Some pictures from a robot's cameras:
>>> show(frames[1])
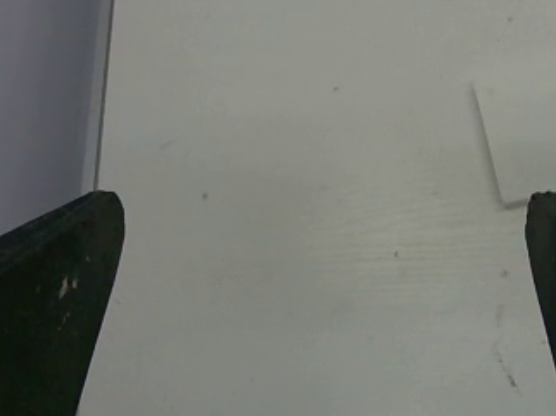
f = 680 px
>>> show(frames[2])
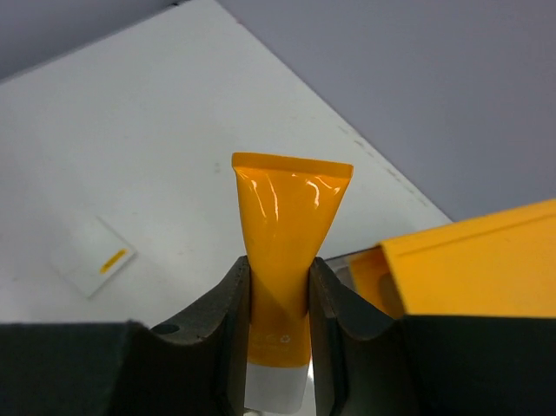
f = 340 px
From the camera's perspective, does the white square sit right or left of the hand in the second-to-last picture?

right

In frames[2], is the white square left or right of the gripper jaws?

left

